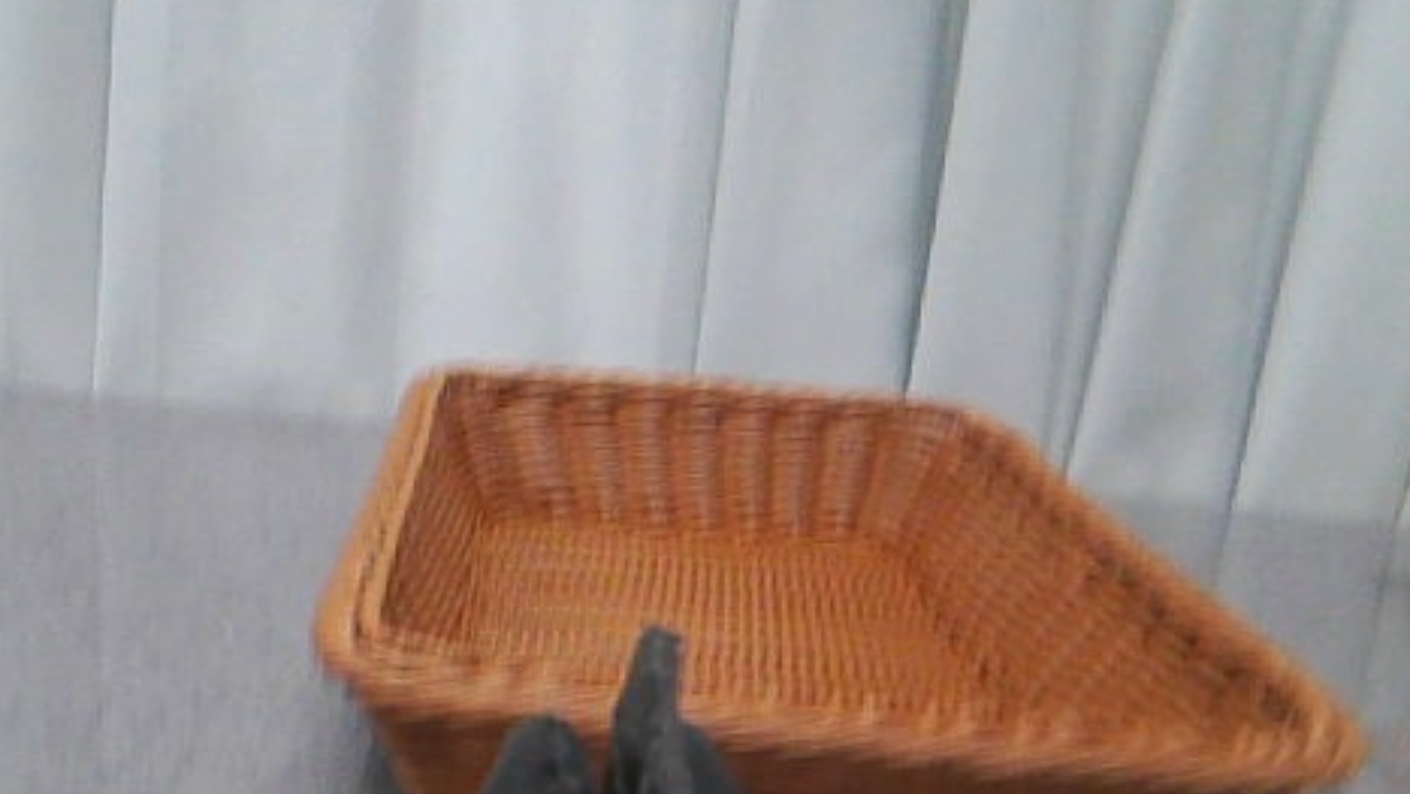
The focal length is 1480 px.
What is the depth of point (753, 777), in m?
0.32
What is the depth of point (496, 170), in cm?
76.3
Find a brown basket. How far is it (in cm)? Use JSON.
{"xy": [1003, 656], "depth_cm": 48.8}
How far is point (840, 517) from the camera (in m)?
0.63
